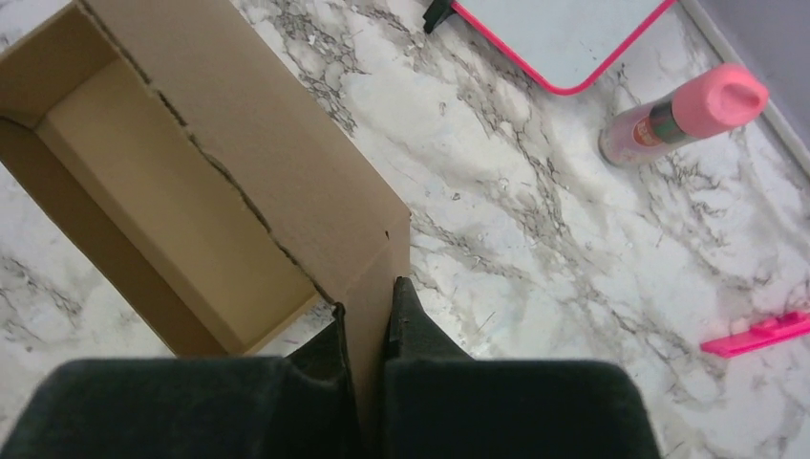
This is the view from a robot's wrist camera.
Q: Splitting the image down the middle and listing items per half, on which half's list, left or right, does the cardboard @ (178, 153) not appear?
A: right
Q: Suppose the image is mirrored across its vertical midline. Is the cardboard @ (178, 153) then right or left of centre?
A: right
